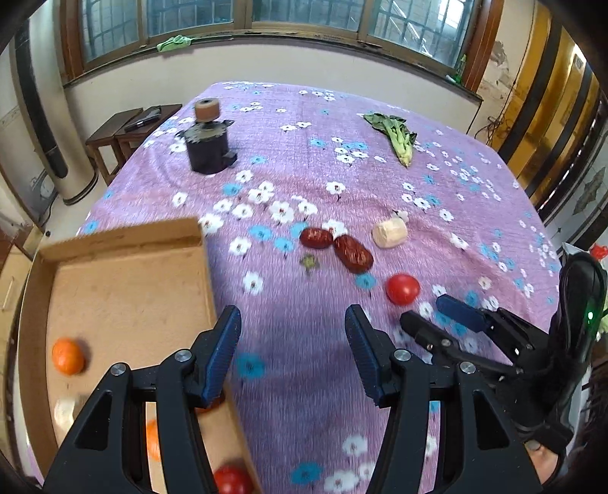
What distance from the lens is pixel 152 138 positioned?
12.03 inches

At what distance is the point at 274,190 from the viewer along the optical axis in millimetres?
266

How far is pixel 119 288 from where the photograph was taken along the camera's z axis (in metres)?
0.174

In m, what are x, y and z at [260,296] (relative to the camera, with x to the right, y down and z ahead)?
(-0.027, 0.041, 0.198)

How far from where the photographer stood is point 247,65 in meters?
0.915

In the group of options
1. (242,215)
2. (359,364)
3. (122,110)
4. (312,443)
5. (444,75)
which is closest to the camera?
(359,364)

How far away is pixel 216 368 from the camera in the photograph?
0.255 feet

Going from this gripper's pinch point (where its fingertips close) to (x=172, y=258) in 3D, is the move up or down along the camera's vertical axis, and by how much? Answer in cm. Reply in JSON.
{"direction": "up", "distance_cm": 2.6}

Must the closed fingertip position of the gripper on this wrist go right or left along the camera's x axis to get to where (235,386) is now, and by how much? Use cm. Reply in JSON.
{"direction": "left", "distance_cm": 4.4}

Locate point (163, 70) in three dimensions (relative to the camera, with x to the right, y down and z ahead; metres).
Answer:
(-0.729, -1.011, 0.881)

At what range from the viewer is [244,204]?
0.251 m

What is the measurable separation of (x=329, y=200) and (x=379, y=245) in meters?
0.077

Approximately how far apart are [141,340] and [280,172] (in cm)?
24.1

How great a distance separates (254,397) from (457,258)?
10.47 inches

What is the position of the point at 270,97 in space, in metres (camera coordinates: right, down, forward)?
(-0.049, -0.342, 0.449)

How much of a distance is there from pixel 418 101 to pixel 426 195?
3.623 feet

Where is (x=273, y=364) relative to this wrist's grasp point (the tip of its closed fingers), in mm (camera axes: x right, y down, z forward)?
(-14, 55, 36)

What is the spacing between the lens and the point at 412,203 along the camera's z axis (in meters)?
0.287

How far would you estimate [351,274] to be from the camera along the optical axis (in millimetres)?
219

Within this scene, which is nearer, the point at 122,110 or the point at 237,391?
the point at 237,391

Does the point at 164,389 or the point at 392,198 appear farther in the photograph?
the point at 392,198

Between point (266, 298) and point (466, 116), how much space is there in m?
1.541

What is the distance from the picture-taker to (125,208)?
0.743 feet

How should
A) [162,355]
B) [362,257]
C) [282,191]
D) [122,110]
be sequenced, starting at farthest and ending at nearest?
[122,110], [282,191], [362,257], [162,355]

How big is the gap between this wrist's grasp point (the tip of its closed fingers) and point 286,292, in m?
0.073

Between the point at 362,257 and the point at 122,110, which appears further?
the point at 122,110

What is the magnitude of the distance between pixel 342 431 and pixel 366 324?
114 millimetres
